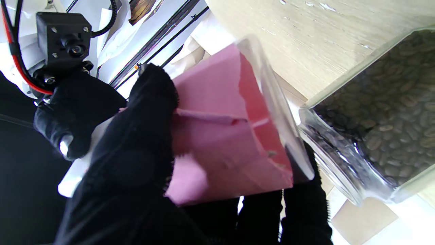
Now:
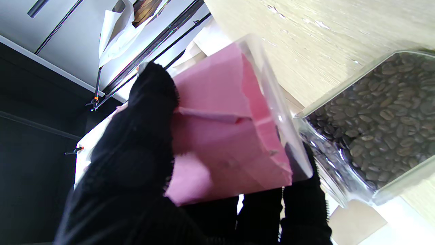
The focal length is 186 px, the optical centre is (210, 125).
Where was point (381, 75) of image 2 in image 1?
[398, 57]
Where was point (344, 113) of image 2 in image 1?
[358, 101]
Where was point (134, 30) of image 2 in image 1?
[131, 27]
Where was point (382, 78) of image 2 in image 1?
[401, 59]
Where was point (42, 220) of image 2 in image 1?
[48, 221]
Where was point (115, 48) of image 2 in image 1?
[113, 47]
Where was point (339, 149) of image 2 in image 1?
[353, 141]
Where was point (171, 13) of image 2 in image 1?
[168, 9]
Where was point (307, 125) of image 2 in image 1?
[315, 117]
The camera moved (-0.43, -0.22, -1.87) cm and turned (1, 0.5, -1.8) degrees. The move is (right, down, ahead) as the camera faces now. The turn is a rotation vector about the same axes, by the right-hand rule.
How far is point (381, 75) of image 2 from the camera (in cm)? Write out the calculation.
Same point in image 1: (398, 57)
Lens distortion: too large to triangulate
Depth ≈ 16.8 cm
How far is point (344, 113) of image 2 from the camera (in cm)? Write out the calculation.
Same point in image 1: (358, 101)
Lens distortion: small
With the camera's turn undone = (358, 101) rotated by (-1, -0.5, 1.8) degrees = (356, 109)
Shift in x = 356 − 344 = 12 px
Pixels from centre = 356 − 210 = 146 px
Depth = (focal length × move right − pixels from centre × move ahead) / shift = (186 × (-0.43) − 146 × (-1.87)) / 12 = (-79.98 − (-273.02)) / 12 = 193.04 / 12 = 16.1 cm
